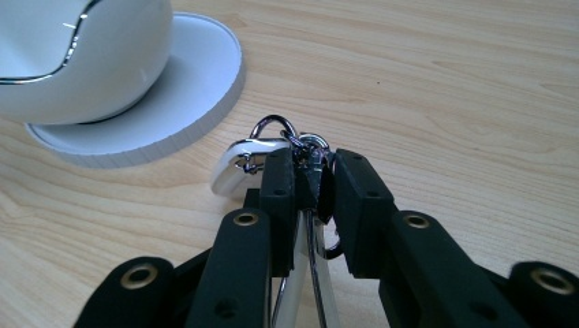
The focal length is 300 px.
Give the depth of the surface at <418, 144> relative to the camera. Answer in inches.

Roughly 7.6 in

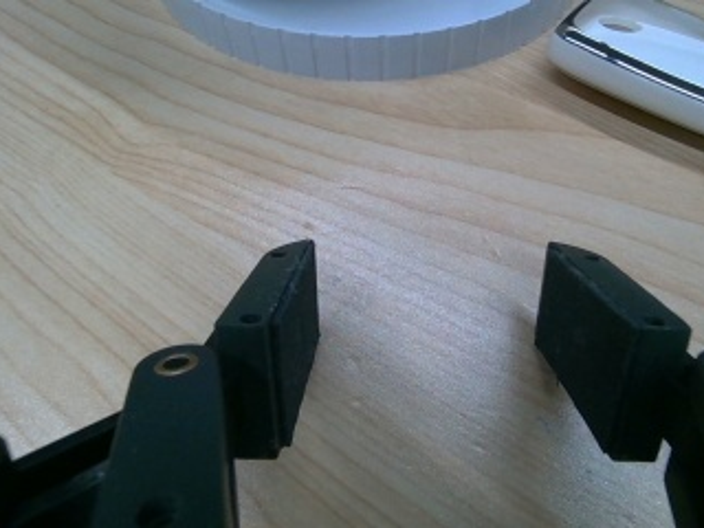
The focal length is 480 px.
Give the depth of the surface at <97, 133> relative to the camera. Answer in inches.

Roughly 5.7 in

